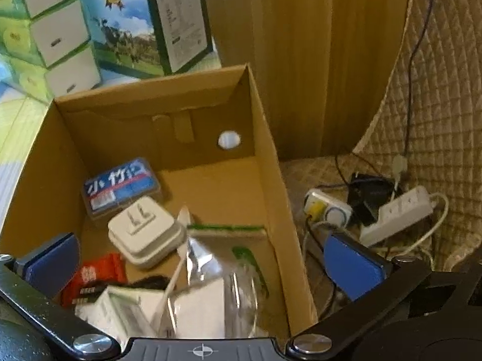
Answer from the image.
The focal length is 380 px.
Would the white charger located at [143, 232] survive a crop that discards the right half of the image?
Answer:
yes
To avoid crossing, the arm entering from the image's left edge should take which object, the power strip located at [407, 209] or the white charger?
Answer:
the white charger
To centre the power strip, which direction would be productive to pan, left or right?
Answer:
right
If the power strip gets picked up only if it is not farther from the camera than the white charger, does the power strip get picked up?
Answer:
no
